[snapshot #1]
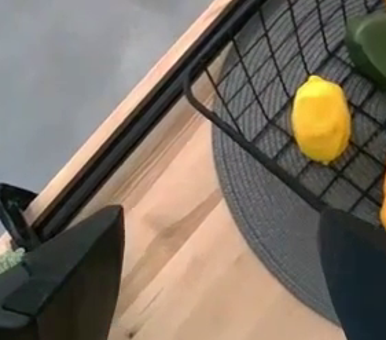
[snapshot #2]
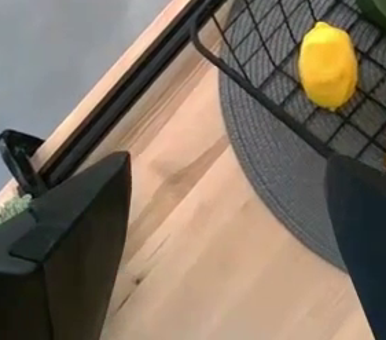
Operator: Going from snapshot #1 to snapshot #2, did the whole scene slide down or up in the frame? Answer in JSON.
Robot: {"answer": "up"}
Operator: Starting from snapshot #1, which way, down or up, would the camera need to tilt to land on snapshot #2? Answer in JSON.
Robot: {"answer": "down"}
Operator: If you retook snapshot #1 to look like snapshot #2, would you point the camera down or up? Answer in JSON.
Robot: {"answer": "down"}
